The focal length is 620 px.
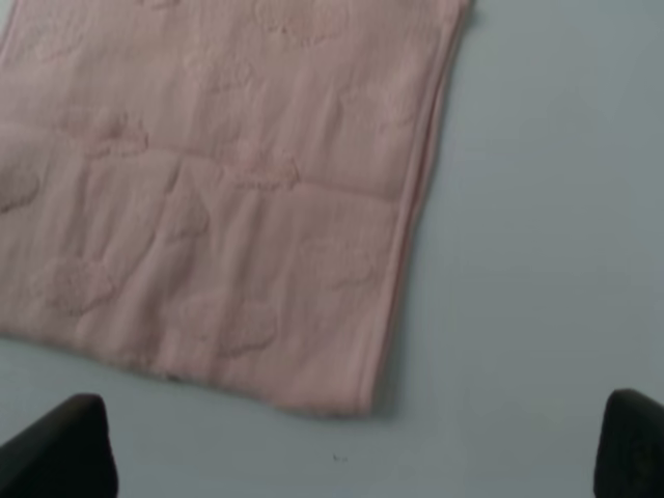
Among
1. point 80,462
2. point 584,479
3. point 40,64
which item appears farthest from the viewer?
point 40,64

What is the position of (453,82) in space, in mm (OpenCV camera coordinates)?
(65, -91, 333)

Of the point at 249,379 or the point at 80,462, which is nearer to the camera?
the point at 80,462

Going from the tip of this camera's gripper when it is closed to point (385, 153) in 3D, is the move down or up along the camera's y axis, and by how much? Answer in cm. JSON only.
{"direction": "up", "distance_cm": 8.4}

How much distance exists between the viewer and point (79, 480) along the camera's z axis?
105mm

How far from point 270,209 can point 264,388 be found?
3.64 inches

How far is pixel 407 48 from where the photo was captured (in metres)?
0.336

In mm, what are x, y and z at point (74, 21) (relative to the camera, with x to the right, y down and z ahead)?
(-144, -130, 354)

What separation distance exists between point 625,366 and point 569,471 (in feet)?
0.188

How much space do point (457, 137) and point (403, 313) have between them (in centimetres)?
9.7

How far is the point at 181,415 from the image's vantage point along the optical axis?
0.321 meters

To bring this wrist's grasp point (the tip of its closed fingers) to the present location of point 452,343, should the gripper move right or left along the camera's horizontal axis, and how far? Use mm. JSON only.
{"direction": "right", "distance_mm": 56}

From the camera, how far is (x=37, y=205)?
13.39 inches

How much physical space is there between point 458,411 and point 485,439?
0.018 m

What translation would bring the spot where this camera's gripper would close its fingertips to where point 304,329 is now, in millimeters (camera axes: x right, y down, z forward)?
(-18, 8, 198)

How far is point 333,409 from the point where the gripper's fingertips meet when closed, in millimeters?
194

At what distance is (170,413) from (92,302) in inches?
2.80

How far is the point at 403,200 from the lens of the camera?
1.065 ft

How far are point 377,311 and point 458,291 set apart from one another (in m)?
0.043

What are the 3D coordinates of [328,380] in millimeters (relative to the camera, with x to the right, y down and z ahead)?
(-1, 63, 311)

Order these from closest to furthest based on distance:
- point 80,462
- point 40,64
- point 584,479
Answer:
point 80,462 < point 584,479 < point 40,64

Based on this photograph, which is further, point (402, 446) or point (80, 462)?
point (402, 446)

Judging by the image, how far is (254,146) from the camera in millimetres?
335

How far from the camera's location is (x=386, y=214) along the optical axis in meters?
0.324

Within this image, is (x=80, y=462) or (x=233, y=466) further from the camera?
(x=233, y=466)

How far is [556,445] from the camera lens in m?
0.305

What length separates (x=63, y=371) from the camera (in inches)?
12.96
